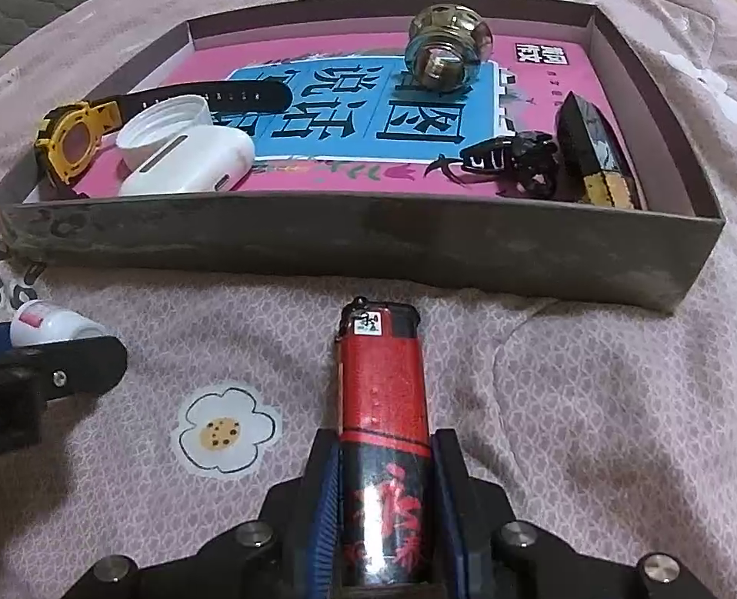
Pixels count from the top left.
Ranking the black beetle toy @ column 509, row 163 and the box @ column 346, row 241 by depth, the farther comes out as the black beetle toy.
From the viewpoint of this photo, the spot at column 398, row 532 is 9.6 cm away.
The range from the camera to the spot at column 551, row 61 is 23.9 cm.
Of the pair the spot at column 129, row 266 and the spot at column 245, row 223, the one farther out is the spot at column 129, row 266.
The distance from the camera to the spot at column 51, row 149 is 19.1 cm.
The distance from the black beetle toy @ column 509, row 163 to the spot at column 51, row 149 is 21.6 cm.
